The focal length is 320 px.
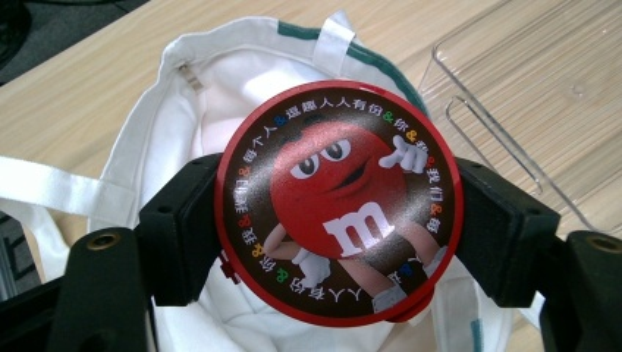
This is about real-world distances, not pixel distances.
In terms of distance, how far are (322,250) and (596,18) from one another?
38.4 cm

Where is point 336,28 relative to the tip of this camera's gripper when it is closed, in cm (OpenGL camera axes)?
(0.8, 11.0, -11.0)

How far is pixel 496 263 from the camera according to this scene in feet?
0.24

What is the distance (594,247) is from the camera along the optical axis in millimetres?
65

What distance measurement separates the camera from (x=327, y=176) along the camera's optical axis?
8.3 cm

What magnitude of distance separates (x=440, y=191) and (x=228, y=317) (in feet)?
0.72

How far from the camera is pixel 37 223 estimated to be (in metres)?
0.28

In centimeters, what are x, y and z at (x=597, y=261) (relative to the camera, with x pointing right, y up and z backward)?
(5.6, -1.7, -6.1)

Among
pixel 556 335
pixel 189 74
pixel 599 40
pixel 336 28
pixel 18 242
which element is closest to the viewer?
pixel 556 335

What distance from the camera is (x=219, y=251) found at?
0.290 ft

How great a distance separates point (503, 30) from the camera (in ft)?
1.00

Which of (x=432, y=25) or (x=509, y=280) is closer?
(x=509, y=280)

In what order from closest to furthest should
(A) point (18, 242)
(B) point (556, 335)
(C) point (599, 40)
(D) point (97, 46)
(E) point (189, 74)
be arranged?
(B) point (556, 335), (E) point (189, 74), (C) point (599, 40), (D) point (97, 46), (A) point (18, 242)

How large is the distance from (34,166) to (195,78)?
12.8cm

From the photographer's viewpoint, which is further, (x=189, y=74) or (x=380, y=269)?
(x=189, y=74)

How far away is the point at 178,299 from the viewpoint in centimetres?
7.2

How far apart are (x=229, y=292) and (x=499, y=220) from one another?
22.6 centimetres

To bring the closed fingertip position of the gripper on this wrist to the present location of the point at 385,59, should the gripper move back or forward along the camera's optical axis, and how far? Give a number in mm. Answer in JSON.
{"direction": "forward", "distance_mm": 107}

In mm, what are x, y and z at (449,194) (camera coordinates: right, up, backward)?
(37, -5, -83)

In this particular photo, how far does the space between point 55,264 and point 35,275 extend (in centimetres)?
89.8

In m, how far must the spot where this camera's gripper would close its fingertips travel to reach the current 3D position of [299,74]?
0.17

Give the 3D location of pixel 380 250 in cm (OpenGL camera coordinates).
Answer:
(1.8, -1.9, -8.1)

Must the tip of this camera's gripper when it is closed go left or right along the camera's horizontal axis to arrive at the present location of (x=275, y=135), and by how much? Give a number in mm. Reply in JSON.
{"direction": "left", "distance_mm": 20}

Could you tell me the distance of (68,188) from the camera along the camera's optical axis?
18.8cm

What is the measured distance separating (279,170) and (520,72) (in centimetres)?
30.5

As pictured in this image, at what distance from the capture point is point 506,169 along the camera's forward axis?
269mm

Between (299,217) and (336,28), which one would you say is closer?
(299,217)
